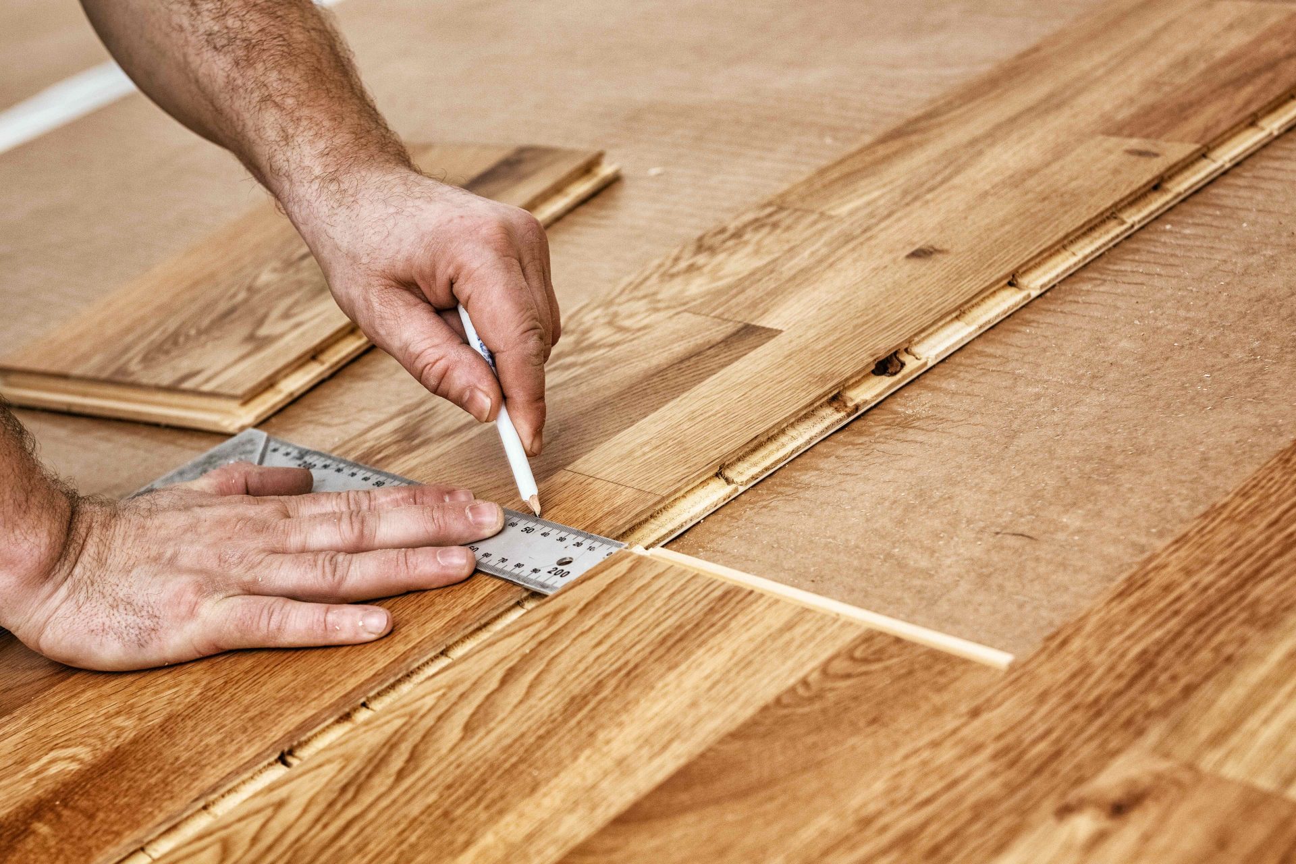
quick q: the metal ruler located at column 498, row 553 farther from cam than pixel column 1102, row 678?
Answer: yes
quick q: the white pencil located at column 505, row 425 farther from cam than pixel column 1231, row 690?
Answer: yes
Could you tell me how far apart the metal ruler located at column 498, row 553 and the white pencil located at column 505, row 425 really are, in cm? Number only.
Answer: 5.4
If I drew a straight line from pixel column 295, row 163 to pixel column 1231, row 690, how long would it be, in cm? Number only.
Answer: 48.0
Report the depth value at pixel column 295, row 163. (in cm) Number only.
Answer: 88.6
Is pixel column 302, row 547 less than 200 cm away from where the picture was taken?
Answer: yes
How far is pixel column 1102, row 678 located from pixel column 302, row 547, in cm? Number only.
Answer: 31.7
